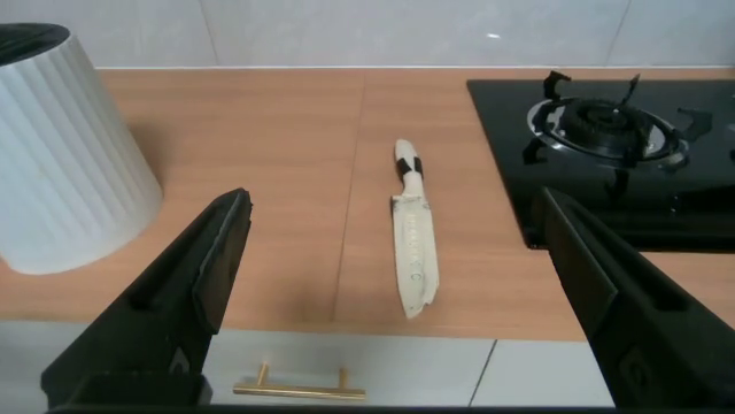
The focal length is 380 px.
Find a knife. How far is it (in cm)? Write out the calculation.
Position in the image: (412, 235)
Edges: (393, 229), (433, 226)
Size in pixels = sqrt((433 - 393)^2 + (229 - 226)^2) = 40 px
Actual size: about 4.2 cm
Depth = focal length * actual size / size in pixels = 380 * 4.2 / 40 = 39.9 cm
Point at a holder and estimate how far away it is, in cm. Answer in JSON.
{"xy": [63, 155], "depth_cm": 32.5}
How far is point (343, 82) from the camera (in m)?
0.695
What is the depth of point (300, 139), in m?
0.550
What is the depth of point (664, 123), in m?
0.565
